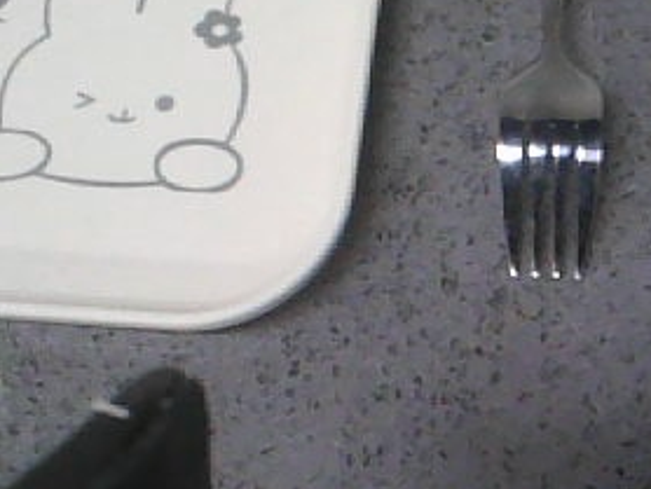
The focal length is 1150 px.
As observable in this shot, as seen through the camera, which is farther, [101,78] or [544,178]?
[101,78]

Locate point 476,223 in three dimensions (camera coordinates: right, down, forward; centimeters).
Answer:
(3.4, -0.5, 26.4)

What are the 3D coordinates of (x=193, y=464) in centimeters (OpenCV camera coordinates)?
(-1.2, 2.1, 11.5)

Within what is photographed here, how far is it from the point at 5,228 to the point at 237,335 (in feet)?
0.20

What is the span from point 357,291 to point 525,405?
0.149 feet

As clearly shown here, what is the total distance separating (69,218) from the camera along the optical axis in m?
0.28

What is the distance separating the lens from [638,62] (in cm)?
27.2

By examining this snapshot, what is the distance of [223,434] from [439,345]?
49 millimetres

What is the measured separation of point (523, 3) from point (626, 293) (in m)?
0.08

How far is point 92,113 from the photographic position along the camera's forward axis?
0.29 meters

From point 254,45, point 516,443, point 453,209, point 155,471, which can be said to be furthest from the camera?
point 254,45

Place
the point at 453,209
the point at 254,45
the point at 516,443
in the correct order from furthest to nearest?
the point at 254,45, the point at 453,209, the point at 516,443

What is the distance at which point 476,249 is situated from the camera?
262mm

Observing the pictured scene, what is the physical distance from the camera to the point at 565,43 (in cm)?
27.7

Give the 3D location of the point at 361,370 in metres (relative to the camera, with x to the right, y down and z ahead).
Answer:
(0.008, 0.027, 0.256)

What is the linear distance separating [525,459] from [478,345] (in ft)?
0.09

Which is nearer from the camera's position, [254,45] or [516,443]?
[516,443]

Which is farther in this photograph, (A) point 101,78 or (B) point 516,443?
(A) point 101,78

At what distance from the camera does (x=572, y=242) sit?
0.848 feet

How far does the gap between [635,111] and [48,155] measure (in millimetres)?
140

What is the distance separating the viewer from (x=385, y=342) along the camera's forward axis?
0.26 m

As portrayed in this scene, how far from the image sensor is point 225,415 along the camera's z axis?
0.26 m

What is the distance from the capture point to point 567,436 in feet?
0.80
